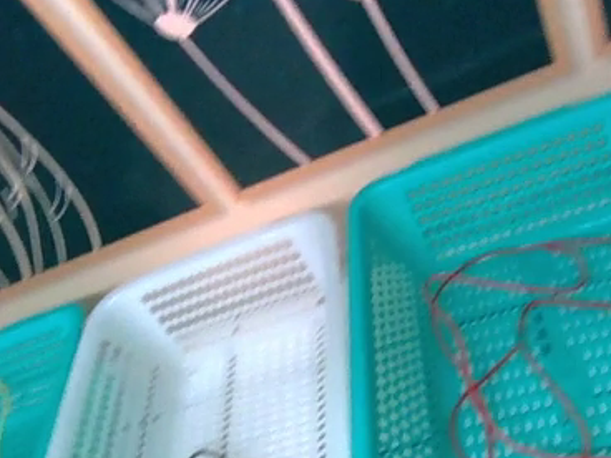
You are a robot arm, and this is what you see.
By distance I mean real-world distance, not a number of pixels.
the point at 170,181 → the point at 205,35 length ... 15.7 centimeters
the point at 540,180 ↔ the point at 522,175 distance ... 1.7 centimeters
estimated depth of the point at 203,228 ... 67.9 centimeters
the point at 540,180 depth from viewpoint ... 53.6 centimeters
